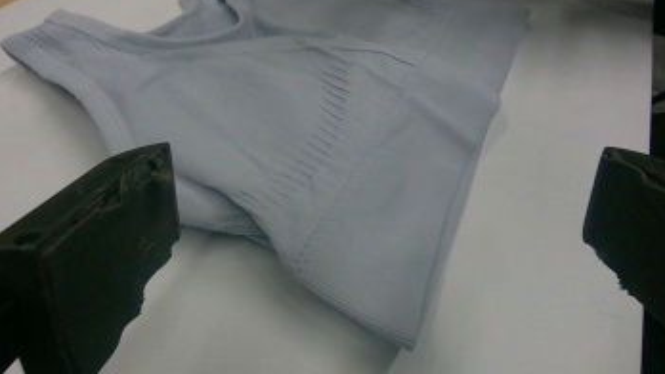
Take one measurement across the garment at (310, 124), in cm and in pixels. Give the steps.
Actual size ≈ 30.8 cm
Edges: (34, 27), (469, 180)
Apparent size = √((469 − 34)² + (180 − 27)²) = 461 px
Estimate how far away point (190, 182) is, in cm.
20.1
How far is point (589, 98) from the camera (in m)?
0.293
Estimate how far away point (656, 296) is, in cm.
7.4
